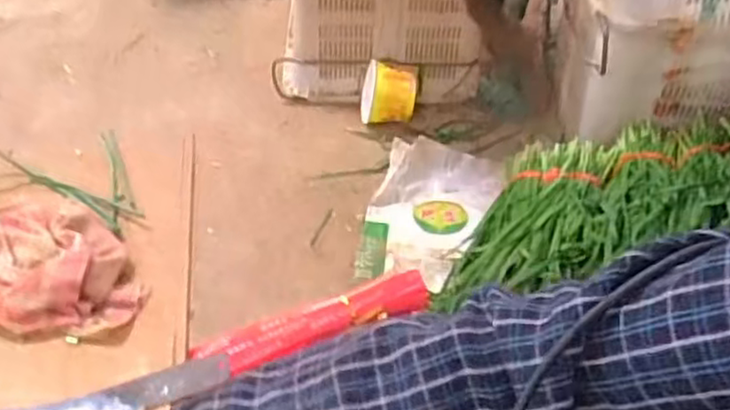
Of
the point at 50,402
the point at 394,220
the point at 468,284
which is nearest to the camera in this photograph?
the point at 50,402

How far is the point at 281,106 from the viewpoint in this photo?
5.028 ft

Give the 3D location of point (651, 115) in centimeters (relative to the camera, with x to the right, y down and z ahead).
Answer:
(50.9, -15.9, 127.0)

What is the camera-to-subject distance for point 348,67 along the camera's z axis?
154.7cm

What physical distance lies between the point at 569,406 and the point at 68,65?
1569 mm

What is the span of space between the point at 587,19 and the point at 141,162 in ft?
2.814

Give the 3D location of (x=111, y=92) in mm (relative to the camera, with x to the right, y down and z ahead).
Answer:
(-553, -243, 1495)

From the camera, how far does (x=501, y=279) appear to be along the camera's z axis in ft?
3.542

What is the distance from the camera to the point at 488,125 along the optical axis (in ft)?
5.010

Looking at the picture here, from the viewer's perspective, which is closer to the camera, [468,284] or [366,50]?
[468,284]

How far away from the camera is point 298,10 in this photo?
4.761 feet

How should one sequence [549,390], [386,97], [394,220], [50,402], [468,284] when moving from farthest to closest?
[386,97]
[394,220]
[468,284]
[50,402]
[549,390]

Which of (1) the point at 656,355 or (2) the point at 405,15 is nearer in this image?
(1) the point at 656,355

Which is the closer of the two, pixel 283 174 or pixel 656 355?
pixel 656 355

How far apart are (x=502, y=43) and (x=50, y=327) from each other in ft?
3.913

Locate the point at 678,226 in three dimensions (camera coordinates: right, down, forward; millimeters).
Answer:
(433, 30, 987)

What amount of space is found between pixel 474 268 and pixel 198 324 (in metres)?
0.434

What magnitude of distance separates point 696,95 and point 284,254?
2.518 feet

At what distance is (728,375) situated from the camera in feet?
0.899

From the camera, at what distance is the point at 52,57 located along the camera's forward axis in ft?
5.331

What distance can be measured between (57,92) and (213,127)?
39.3 centimetres

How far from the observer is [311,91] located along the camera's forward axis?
1.579m

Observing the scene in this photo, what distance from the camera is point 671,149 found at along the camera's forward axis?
1174 mm
